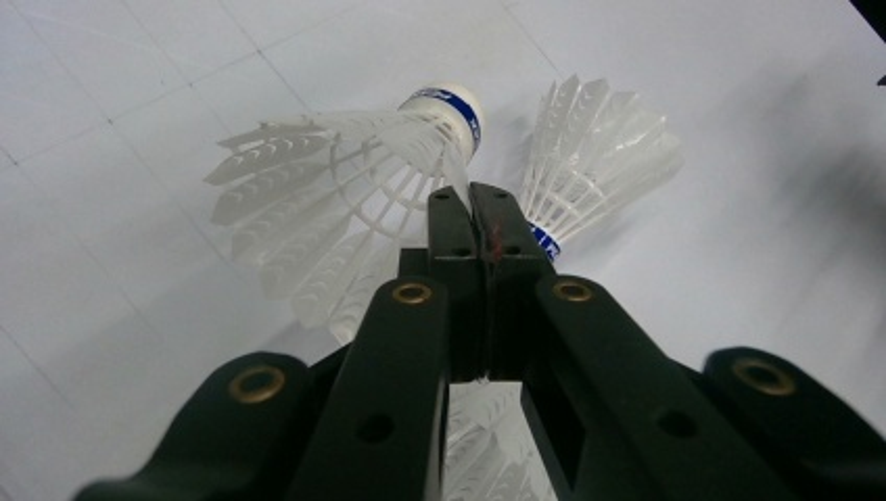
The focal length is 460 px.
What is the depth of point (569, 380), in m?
0.07
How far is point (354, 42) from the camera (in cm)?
19.6
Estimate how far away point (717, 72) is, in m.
0.27
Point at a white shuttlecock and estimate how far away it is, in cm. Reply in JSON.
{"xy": [604, 155], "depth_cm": 16.7}
